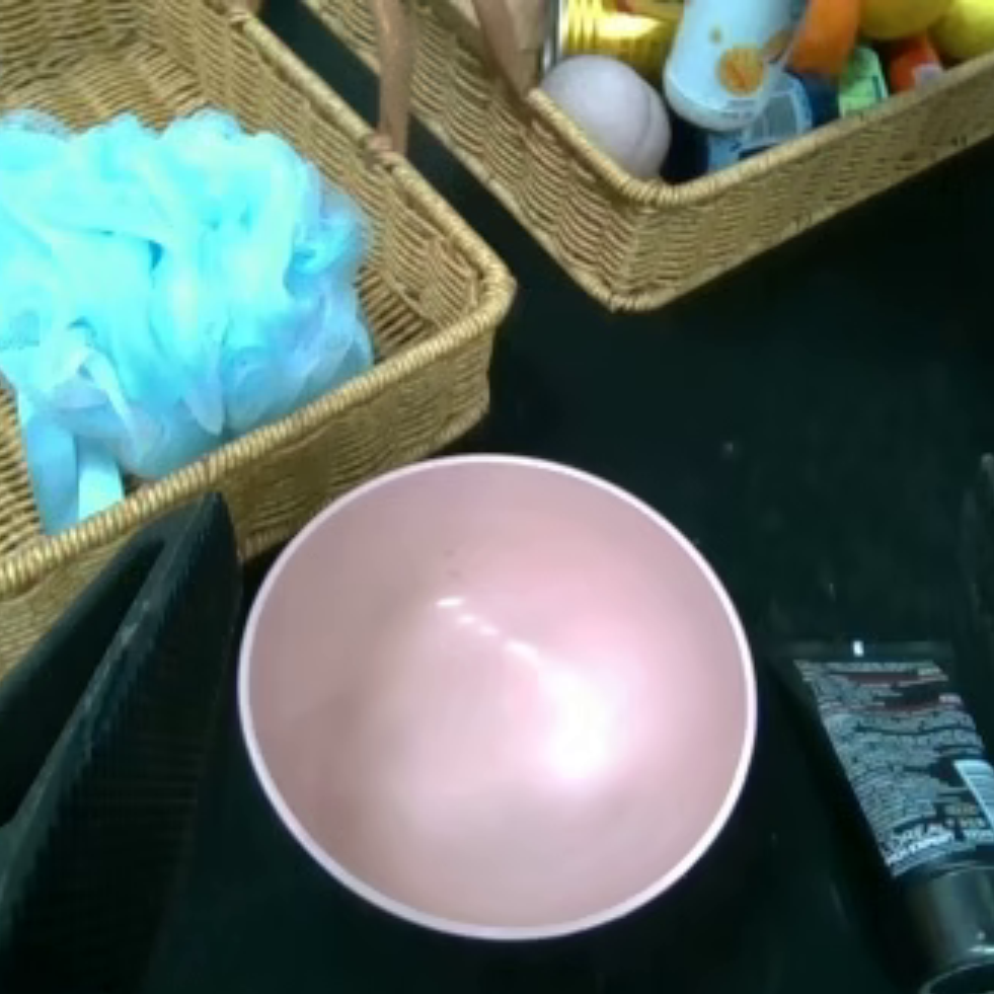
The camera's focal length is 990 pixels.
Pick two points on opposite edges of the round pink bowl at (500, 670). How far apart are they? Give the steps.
Actual span ≈ 14.8 cm
Opposite edges: (241, 697), (752, 697)
Span in the image = 752 - 241 = 511 px
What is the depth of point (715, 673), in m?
0.304
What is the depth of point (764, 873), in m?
0.333
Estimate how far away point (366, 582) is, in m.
0.322
